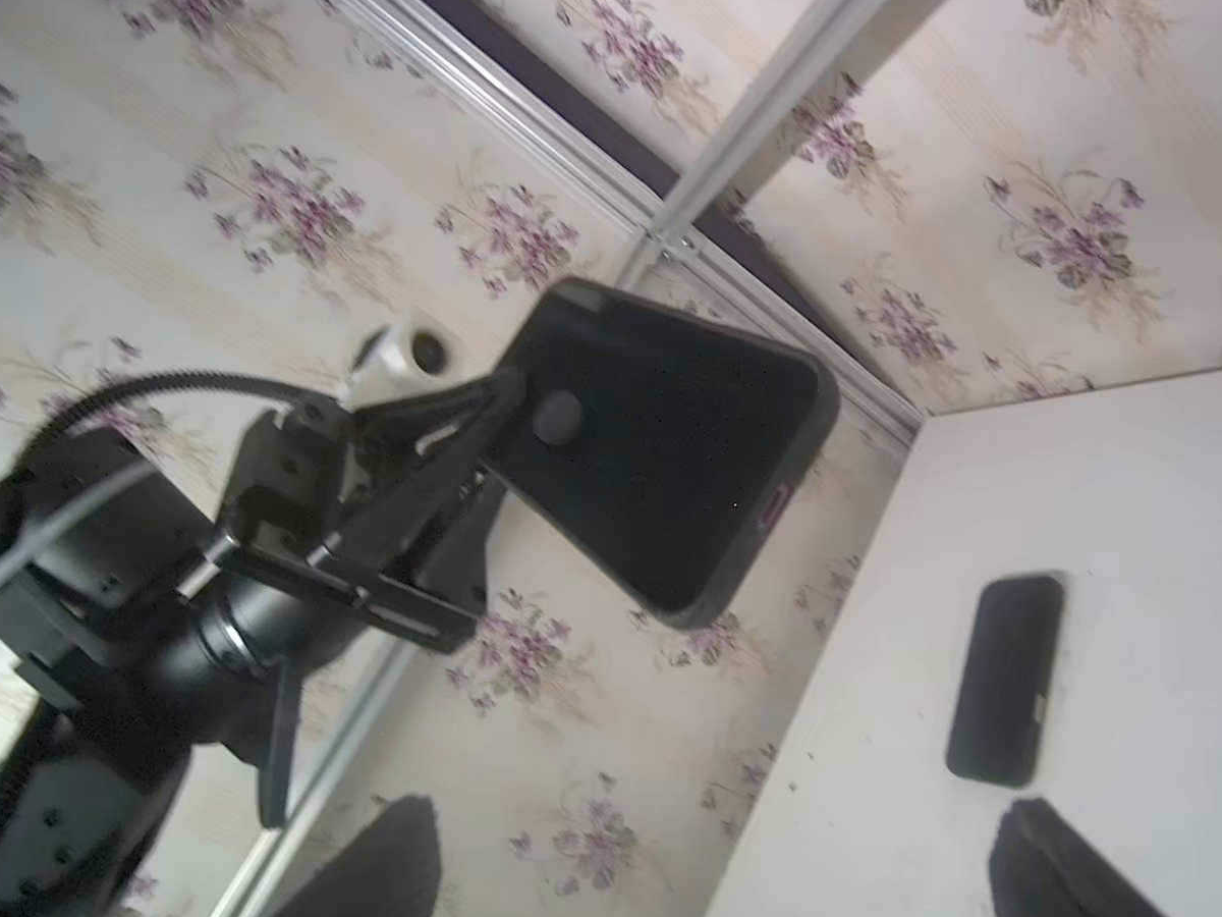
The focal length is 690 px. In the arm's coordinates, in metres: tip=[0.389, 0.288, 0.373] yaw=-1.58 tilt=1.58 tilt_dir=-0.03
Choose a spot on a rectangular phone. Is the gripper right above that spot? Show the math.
Rectangular phone: at (665, 474)
Spot straight below the gripper: below the image
Gap right in the image ≈ -0.008 m
Gap up in the image ≈ 0.103 m
Image right, in the arm's axes = (cos(yaw), sin(yaw)) = (cos(-1.58), sin(-1.58)) = (-0.009, -1.000)
Image up, in the arm's axes = (-sin(yaw), cos(yaw)) = (1.000, -0.009)
Move = gap right × image right + gap up × image up = -0.008 × (-0.009, -1.000) + 0.103 × (1.000, -0.009) = (0.103, 0.007) m
Target = tip + move = (0.389, 0.288) + (0.103, 0.007) = (0.492, 0.295) m
Length of the move = √(0.103² + 0.007²) = 0.103 m
Lined up (within 0.02 m)? 0.103 ≥ 0.02, so no
